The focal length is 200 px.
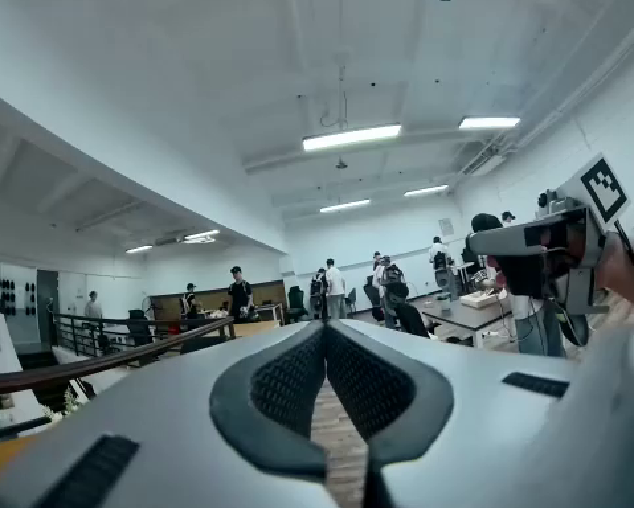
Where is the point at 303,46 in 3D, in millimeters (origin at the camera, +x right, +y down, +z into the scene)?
(-155, -2293, 1517)

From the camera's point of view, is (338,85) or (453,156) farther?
(453,156)

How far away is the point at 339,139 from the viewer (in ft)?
6.910

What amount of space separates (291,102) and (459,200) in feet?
19.704

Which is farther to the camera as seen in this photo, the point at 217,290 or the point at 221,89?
the point at 217,290

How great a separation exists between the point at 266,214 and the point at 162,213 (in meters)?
2.705

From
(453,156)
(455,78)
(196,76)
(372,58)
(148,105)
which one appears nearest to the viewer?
(148,105)

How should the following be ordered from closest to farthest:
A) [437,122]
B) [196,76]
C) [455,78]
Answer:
[196,76] < [455,78] < [437,122]

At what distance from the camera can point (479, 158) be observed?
3.453m

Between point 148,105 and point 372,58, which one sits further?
point 372,58

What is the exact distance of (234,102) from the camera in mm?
2091

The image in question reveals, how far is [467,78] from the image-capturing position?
1.985 meters

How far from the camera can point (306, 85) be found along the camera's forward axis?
80.65 inches

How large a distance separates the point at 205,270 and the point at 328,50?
6194mm

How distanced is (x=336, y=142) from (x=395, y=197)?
387.8cm

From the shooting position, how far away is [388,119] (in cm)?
289.4

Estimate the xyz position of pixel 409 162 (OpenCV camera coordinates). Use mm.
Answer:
(2298, -2214, 4289)

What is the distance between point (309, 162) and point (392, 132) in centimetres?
202.2

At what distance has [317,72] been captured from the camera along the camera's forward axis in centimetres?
187.4

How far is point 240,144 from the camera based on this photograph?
9.574 ft

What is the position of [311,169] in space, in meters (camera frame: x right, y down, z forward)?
(-0.117, -1.816, 4.051)

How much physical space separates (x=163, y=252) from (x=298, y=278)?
15.248 feet

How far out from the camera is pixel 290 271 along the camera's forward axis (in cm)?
596.2
